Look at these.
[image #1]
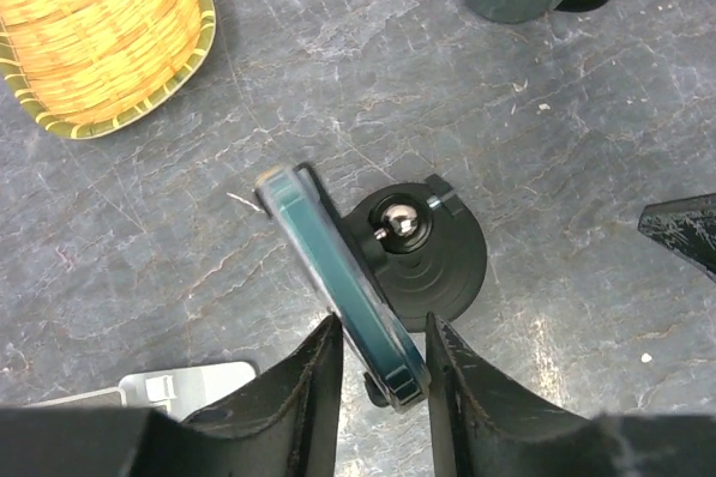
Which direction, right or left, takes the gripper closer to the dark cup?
right

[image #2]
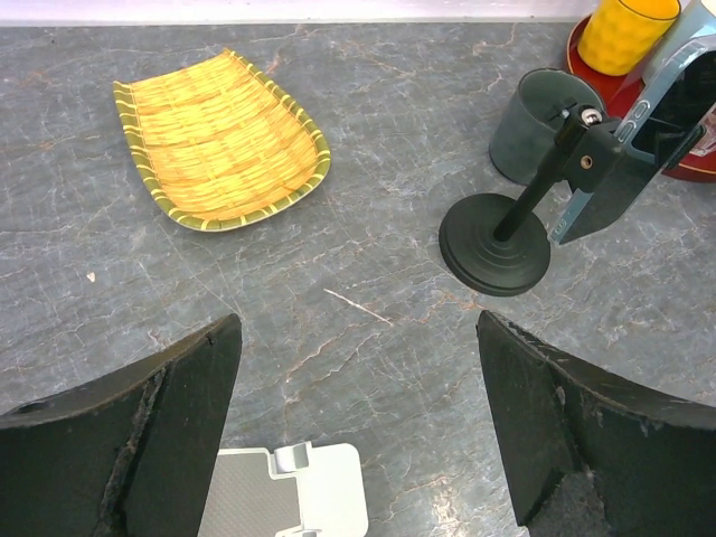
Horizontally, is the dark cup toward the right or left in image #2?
right

